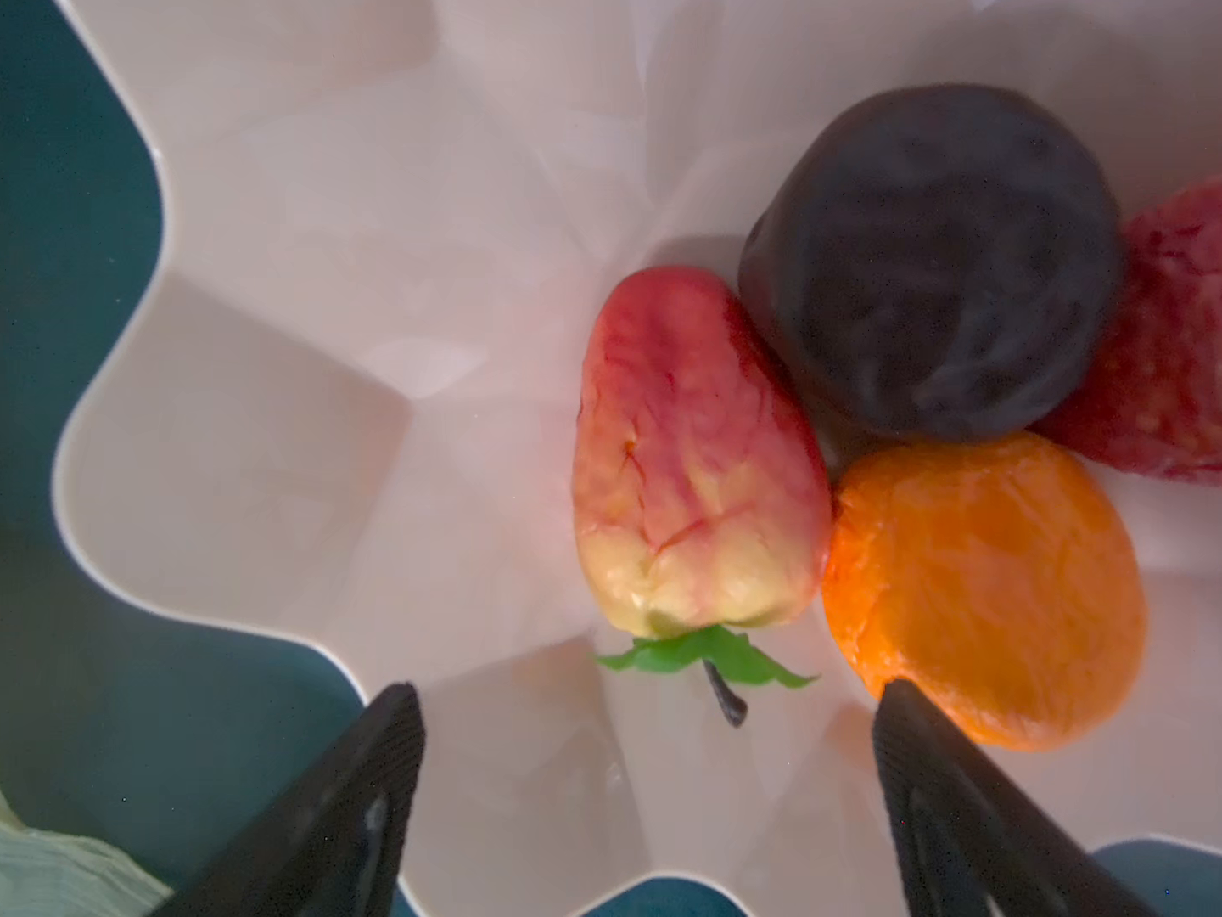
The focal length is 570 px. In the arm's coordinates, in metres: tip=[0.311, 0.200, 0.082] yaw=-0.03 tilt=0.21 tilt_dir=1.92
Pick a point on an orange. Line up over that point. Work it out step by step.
Orange: at (985, 585)
Where the gripper would land: (634, 647)
Error right in the image ≈ 0.063 m
Error up in the image ≈ 0.018 m
Image right, in the arm's axes = (cos(yaw), sin(yaw)) = (cos(-0.03), sin(-0.03)) = (1.000, -0.030)
Image up, in the arm's axes = (-sin(yaw), cos(yaw)) = (0.030, 1.000)
Move = error right · image right + error up · image up = 0.063 · (1.000, -0.030) + 0.018 · (0.030, 1.000) = (0.064, 0.016) m
Target = tip + move = (0.311, 0.200) + (0.064, 0.016) = (0.375, 0.216) m
Distance to move = √(0.064² + 0.016²) = 0.066 m
Already lined up (within 0.02 m)? 0.066 ≥ 0.02, so no
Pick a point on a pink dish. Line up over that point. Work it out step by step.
Pink dish: at (300, 355)
Where the gripper would land: (634, 647)
Error right in the image ≈ -0.066 m
Error up in the image ≈ 0.052 m
Image right, in the arm's axes = (cos(yaw), sin(yaw)) = (cos(-0.03), sin(-0.03)) = (1.000, -0.030)
Image up, in the arm's axes = (-sin(yaw), cos(yaw)) = (0.030, 1.000)
Move = error right · image right + error up · image up = -0.066 · (1.000, -0.030) + 0.052 · (0.030, 1.000) = (-0.064, 0.054) m
Target = tip + move = (0.311, 0.200) + (-0.064, 0.054) = (0.247, 0.254) m
Distance to move = √((-0.064)² + 0.054²) = 0.084 m
Already lined up (within 0.02 m)? 0.084 ≥ 0.02, so no
